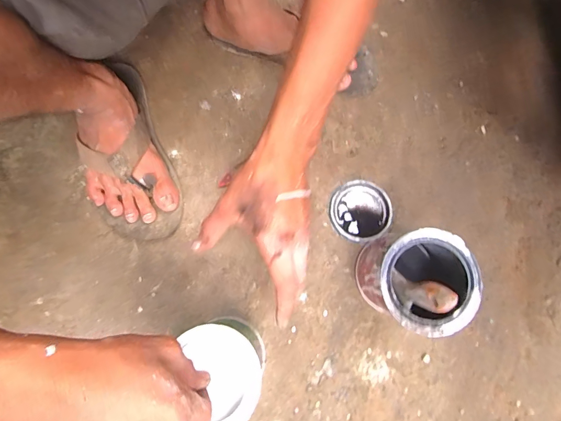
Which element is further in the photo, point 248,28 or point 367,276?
point 248,28

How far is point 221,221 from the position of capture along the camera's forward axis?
34.9cm

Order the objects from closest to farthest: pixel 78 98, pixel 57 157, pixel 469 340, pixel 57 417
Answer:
pixel 57 417 < pixel 78 98 < pixel 469 340 < pixel 57 157

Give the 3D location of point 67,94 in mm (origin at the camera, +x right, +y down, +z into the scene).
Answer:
(-230, -127, 383)

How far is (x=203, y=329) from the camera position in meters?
0.371

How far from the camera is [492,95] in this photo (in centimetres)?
57.4

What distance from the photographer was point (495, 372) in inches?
18.82

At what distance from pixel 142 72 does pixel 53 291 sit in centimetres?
35.0

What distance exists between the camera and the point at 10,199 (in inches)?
20.74

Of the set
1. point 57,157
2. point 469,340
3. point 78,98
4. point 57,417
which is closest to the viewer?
point 57,417

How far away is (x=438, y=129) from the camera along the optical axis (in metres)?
0.552

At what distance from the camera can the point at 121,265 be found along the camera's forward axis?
507 mm

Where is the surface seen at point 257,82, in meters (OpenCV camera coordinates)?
(-0.037, -0.209, 0.569)

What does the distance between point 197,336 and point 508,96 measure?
1.949 ft

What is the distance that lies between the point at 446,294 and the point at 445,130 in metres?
0.333

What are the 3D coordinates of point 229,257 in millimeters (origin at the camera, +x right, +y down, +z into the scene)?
(-71, 64, 507)

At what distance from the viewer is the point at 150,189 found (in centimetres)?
50.6

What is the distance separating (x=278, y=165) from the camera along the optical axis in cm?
33.0

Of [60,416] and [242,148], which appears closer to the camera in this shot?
[60,416]

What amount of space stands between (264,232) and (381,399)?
0.298 metres

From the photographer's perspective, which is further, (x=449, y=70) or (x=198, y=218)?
(x=449, y=70)

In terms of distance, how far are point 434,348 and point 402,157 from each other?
0.267m

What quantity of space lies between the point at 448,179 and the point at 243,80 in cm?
35.4
